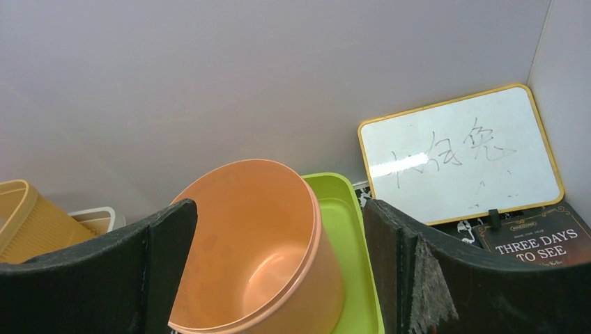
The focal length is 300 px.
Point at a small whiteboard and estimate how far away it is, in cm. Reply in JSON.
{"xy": [458, 158], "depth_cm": 53.0}
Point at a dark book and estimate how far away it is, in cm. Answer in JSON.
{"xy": [544, 238], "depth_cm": 47.0}
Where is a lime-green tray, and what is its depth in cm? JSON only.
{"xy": [359, 320], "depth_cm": 48.0}
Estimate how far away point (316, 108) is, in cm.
54.6
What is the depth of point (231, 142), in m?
0.59
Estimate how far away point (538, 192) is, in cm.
49.3
